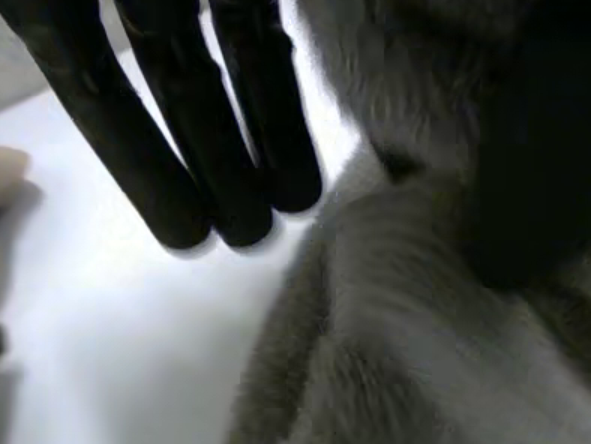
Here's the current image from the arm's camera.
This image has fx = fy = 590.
Behind the spot at (48, 251), at a greater camera distance, sits the spot at (62, 180), by seven centimetres.
The camera depth at the spot at (219, 354) is nineteen centimetres.
Taking depth into account, the spot at (48, 251) and the spot at (219, 354) are fourteen centimetres apart.
The camera's distance to the spot at (237, 285) comes out to twenty-two centimetres.
In this photo, of the spot at (87, 269) and the spot at (92, 353), the more distant one is the spot at (87, 269).
